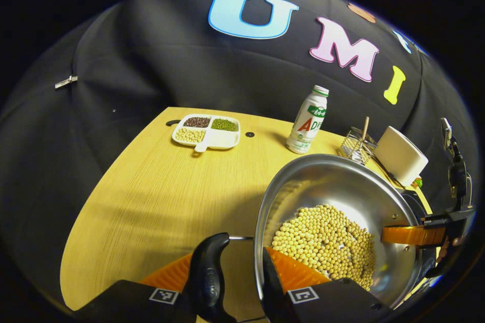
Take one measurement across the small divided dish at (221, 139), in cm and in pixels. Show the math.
Physical size ≈ 16.4 cm
Edges: (172, 133), (240, 133)
Size in pixels = 240 - 172 = 68 px
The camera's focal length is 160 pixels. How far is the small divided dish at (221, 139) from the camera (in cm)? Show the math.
Distance = focal length × physical size / size in pixels = 160 × 16.4 / 68 = 38.6 cm
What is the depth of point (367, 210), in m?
0.212
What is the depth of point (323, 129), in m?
0.656
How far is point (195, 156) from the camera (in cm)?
33.0
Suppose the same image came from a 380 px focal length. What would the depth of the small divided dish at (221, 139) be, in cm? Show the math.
Distance = focal length × physical size / size in pixels = 380 × 16.4 / 68 = 91.6 cm
